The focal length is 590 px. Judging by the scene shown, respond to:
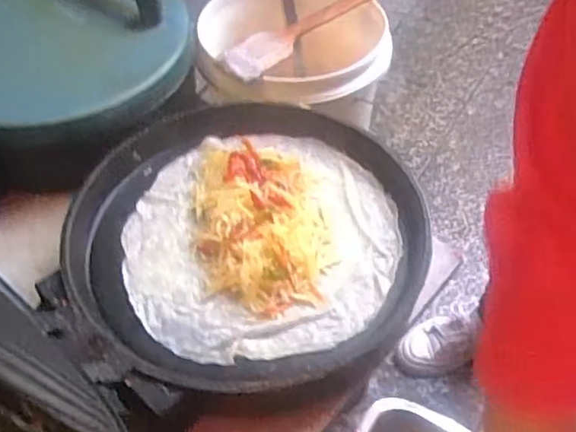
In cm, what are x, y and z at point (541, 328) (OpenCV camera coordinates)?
(12.8, 5.7, 29.4)

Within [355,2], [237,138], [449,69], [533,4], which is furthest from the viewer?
[533,4]

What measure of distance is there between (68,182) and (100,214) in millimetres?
122

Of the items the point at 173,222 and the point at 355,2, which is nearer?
the point at 173,222

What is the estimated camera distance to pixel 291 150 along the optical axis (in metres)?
0.692

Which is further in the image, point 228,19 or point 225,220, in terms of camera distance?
point 228,19

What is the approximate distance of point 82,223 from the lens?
59.1 centimetres

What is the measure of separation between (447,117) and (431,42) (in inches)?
13.72

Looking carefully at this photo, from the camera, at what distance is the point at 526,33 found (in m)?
1.678

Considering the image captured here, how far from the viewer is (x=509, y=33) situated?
65.73 inches

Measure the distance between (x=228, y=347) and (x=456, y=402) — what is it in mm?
592

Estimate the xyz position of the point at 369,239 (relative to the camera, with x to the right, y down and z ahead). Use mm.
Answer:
(83, 24, 601)

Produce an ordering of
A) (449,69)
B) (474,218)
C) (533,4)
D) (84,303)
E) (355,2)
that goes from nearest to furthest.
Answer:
(84,303) → (355,2) → (474,218) → (449,69) → (533,4)

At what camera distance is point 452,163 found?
1359 millimetres

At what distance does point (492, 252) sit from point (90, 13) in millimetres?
649

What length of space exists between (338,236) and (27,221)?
1.147ft

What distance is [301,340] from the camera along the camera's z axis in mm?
532

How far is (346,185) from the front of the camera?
0.654 metres

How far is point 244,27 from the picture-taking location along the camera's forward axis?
0.925 metres

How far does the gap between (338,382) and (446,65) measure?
1.286 m

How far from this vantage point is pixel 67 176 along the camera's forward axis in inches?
27.60

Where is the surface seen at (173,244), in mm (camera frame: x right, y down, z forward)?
(-118, 29, 612)

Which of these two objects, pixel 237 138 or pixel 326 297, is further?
pixel 237 138
